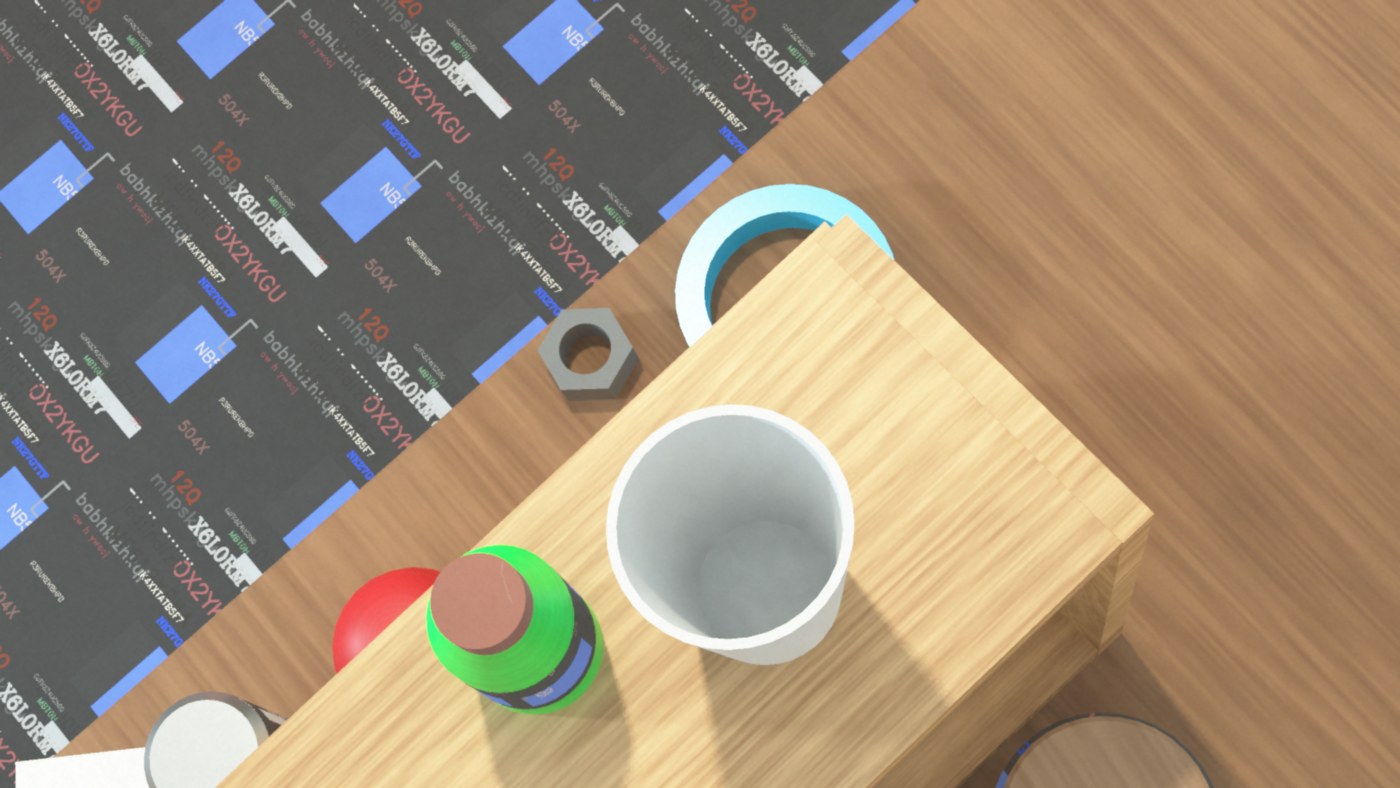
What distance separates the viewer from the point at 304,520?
2127 millimetres

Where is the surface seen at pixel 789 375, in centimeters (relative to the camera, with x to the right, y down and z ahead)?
(3.1, -0.6, 85.0)

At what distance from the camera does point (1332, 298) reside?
109.7 cm

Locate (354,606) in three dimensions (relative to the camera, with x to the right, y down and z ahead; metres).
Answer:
(-0.151, 0.093, 1.059)

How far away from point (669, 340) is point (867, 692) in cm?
34.5

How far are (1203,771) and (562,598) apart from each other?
30.2 cm

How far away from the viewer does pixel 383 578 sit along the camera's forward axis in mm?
1064

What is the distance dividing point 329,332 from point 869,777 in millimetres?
1424

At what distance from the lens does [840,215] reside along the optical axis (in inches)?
43.73

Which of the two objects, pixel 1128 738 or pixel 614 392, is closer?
pixel 1128 738

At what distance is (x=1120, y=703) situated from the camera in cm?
106.3

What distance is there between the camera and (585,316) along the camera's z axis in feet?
3.667

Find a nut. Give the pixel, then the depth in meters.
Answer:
[578, 329], 1.124 meters

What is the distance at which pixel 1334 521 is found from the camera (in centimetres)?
107.1

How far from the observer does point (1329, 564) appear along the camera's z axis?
1067 mm

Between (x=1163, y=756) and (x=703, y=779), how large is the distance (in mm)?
203

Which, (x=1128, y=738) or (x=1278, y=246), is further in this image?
(x=1278, y=246)
